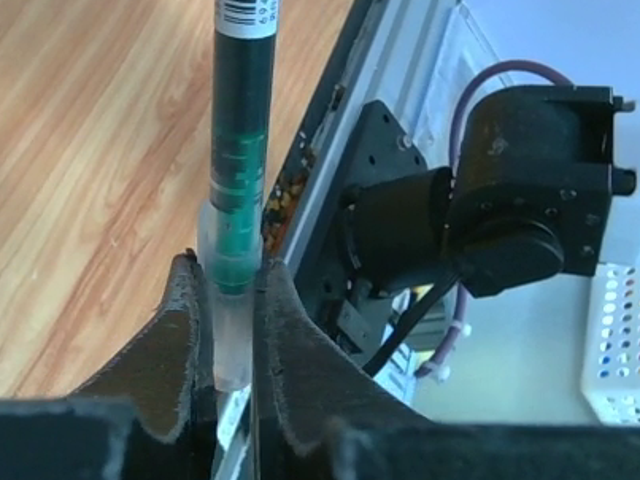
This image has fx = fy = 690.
What's the spatial distance between point (381,78) and point (38,210)? Report lengths in millimetres. Format: JSON Answer: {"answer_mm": 293}
How far off is point (585,118) from point (399,344)? Report lengths in millimetres. Format: JSON Answer: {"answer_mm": 159}
What is the Euclidean distance between point (507,264) and point (453,148)? Report lengths in millimetres. Format: JSON Answer: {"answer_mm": 231}
I need to know which of point (453,148) and point (399,344) is farther from the camera. Format: JSON Answer: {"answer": "point (453,148)"}
